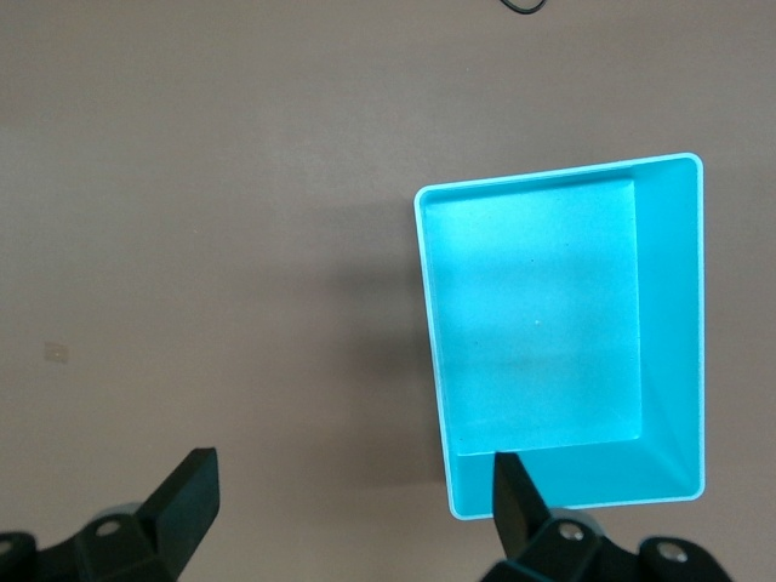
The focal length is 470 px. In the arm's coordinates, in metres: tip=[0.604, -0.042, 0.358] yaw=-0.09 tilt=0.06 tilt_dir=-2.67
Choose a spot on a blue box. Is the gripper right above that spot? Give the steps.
Blue box: at (564, 273)
Going straight down, the gripper lands at: (395, 298)
Error right in the picture ≈ 0.181 m
Error up in the picture ≈ 0.026 m
Picture right, in the arm's axes = (cos(yaw), sin(yaw)) = (cos(-0.09), sin(-0.09)) = (0.996, -0.090)
Picture up, in the arm's axes = (-sin(yaw), cos(yaw)) = (0.090, 0.996)
Move = error right × picture right + error up × picture up = 0.181 × (0.996, -0.090) + 0.026 × (0.090, 0.996) = (0.183, 0.010) m
Goal = tip + move = (0.604, -0.042) + (0.183, 0.010) = (0.787, -0.032) m
Distance to move = √(0.183² + 0.010²) = 0.183 m
Lined up (within 0.02 m)? 0.183 ≥ 0.02, so no
